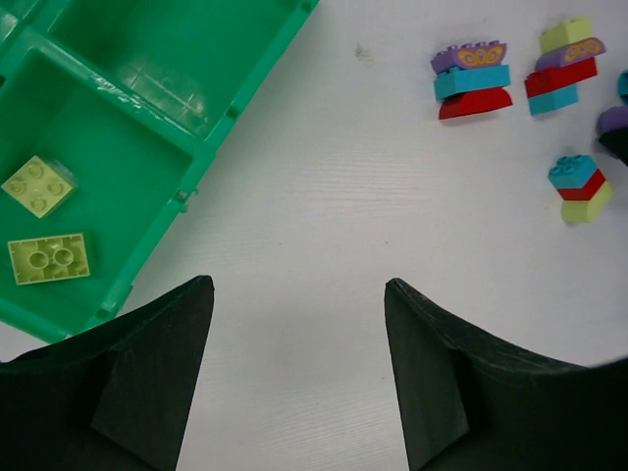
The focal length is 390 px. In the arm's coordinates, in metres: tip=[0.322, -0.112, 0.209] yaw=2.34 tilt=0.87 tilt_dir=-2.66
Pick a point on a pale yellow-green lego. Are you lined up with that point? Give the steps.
Pale yellow-green lego: pixel (46, 259)
Going straight down, the gripper lands at: (232, 247)
Offset right in the image ≈ -0.136 m
Offset up in the image ≈ -0.005 m
Image right, in the arm's axes = (cos(yaw), sin(yaw)) = (cos(2.34), sin(2.34)) = (-0.696, 0.718)
Image up, in the arm's axes = (-sin(yaw), cos(yaw)) = (-0.718, -0.696)
Move = offset right × image right + offset up × image up = -0.136 × (-0.696, 0.718) + (-0.005) × (-0.718, -0.696) = (0.098, -0.094) m
New position = tip + move = (0.322, -0.112) + (0.098, -0.094) = (0.420, -0.206) m
Length of the move = √(0.098² + (-0.094)²) = 0.136 m
Lined up (within 0.02 m)? 0.136 ≥ 0.02, so no
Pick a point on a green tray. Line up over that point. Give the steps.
Green tray: pixel (125, 92)
Going straight down, the gripper lands at: (232, 247)
Offset right in the image ≈ -0.073 m
Offset up in the image ≈ 0.099 m
Image right, in the arm's axes = (cos(yaw), sin(yaw)) = (cos(2.34), sin(2.34)) = (-0.696, 0.718)
Image up, in the arm's axes = (-sin(yaw), cos(yaw)) = (-0.718, -0.696)
Move = offset right × image right + offset up × image up = -0.073 × (-0.696, 0.718) + 0.099 × (-0.718, -0.696) = (-0.020, -0.121) m
New position = tip + move = (0.322, -0.112) + (-0.020, -0.121) = (0.302, -0.233) m
Length of the move = √((-0.020)² + (-0.121)²) = 0.123 m
Lined up before the move (within 0.02 m)? 0.123 ≥ 0.02, so no
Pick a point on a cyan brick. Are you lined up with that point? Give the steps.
Cyan brick: pixel (452, 82)
Going straight down, the gripper lands at: (232, 247)
Offset right in the image ≈ 0.193 m
Offset up in the image ≈ 0.150 m
Image right, in the arm's axes = (cos(yaw), sin(yaw)) = (cos(2.34), sin(2.34)) = (-0.696, 0.718)
Image up, in the arm's axes = (-sin(yaw), cos(yaw)) = (-0.718, -0.696)
Move = offset right × image right + offset up × image up = 0.193 × (-0.696, 0.718) + 0.150 × (-0.718, -0.696) = (-0.242, 0.034) m
New position = tip + move = (0.322, -0.112) + (-0.242, 0.034) = (0.080, -0.078) m
Length of the move = √((-0.242)² + 0.034²) = 0.244 m
Lined up (within 0.02 m)? 0.244 ≥ 0.02, so no
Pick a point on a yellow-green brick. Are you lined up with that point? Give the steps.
Yellow-green brick: pixel (574, 211)
Going straight down, the gripper lands at: (232, 247)
Offset right in the image ≈ 0.371 m
Offset up in the image ≈ 0.036 m
Image right, in the arm's axes = (cos(yaw), sin(yaw)) = (cos(2.34), sin(2.34)) = (-0.696, 0.718)
Image up, in the arm's axes = (-sin(yaw), cos(yaw)) = (-0.718, -0.696)
Move = offset right × image right + offset up × image up = 0.371 × (-0.696, 0.718) + 0.036 × (-0.718, -0.696) = (-0.284, 0.241) m
New position = tip + move = (0.322, -0.112) + (-0.284, 0.241) = (0.038, 0.129) m
Length of the move = √((-0.284)² + 0.241²) = 0.372 m
Lined up (within 0.02 m)? 0.372 ≥ 0.02, so no
